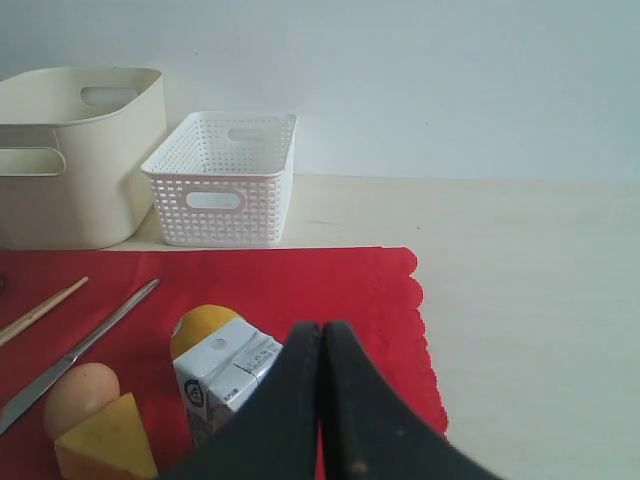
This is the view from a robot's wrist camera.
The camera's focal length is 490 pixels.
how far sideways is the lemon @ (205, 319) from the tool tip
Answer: Left: 7.7 centimetres
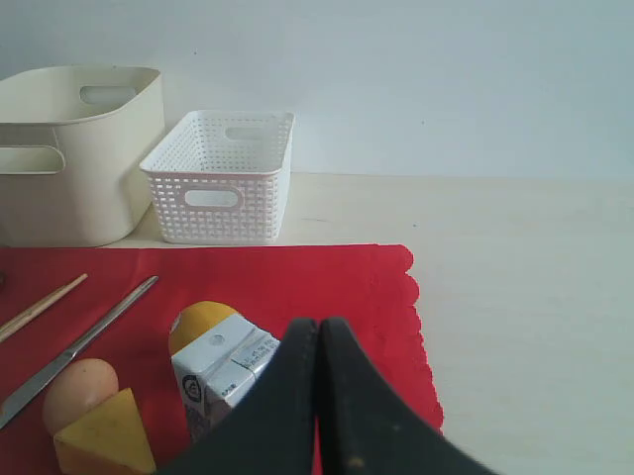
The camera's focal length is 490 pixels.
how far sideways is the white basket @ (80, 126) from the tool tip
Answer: Left: 21.2 centimetres
